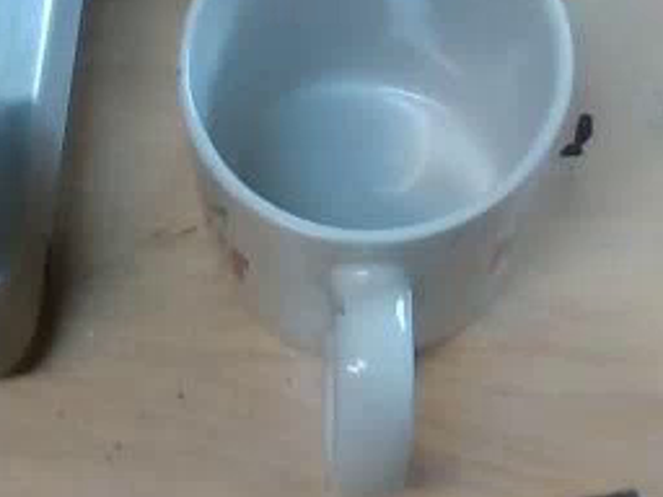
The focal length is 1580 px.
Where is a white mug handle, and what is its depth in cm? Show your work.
Pixel: (374, 342)
Endpoints: (327, 383), (413, 383)
Apparent size = 413 - 327 = 86 px
True size ≈ 1.7 cm
Distance = focal length · true size / apparent size = 1580 · 1.7 / 86 = 31.2 cm
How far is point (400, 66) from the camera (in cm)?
40.8
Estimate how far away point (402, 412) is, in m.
0.325
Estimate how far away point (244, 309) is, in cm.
41.3
